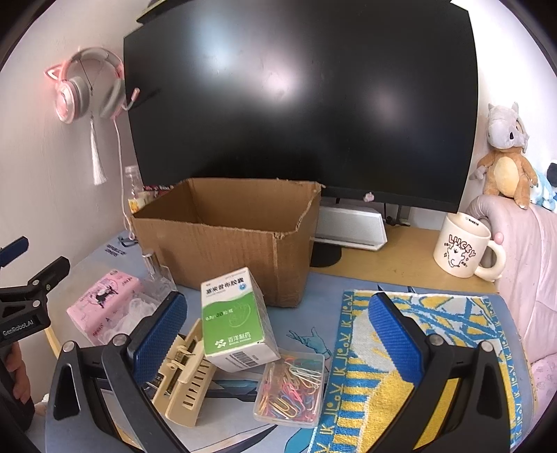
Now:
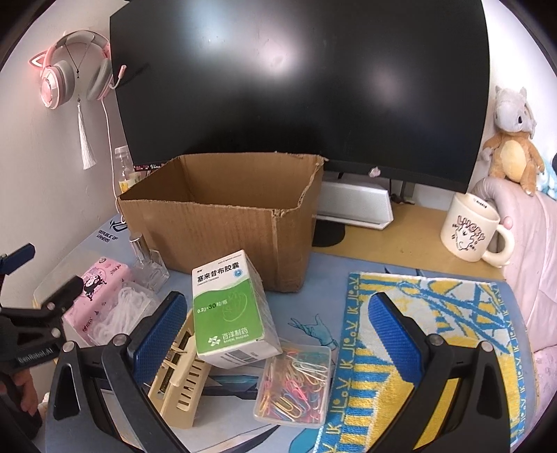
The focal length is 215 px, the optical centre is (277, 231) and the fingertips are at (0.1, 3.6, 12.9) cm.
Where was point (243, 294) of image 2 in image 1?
[246, 305]
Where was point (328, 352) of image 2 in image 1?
[322, 359]
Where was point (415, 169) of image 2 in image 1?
[408, 192]
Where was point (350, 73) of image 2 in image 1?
[347, 105]
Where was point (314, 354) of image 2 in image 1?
[309, 361]
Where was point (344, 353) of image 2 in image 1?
[337, 362]
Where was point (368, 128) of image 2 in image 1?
[363, 155]
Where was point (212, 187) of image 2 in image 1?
[218, 209]
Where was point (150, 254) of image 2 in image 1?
[160, 270]
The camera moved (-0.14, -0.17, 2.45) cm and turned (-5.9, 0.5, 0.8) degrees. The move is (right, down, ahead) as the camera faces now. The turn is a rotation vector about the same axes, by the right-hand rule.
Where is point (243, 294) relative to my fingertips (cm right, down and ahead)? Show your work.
Same point in image 1: (246, 305)
Lens distortion: too large to triangulate
Estimated depth ≈ 13.7 cm
Right of the camera ≈ -2.3 cm
Down from the camera ≈ 4.2 cm
Offset = (right, down, depth) − fingertips = (-2.3, 4.2, 13.7) − (0.1, 3.6, 12.9) = (-2.4, 0.6, 0.8) cm
Would closing now pinch that exact spot? maybe
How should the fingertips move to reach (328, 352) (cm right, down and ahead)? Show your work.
Same point in image 1: (322, 359)
Lens distortion: too large to triangulate
Estimated depth ≈ 14.7 cm
Right of the camera ≈ 4.0 cm
Down from the camera ≈ 9.5 cm
Offset = (right, down, depth) − fingertips = (4.0, 9.5, 14.7) − (0.1, 3.6, 12.9) = (3.9, 5.9, 1.8) cm
Would closing now pinch that exact spot? no
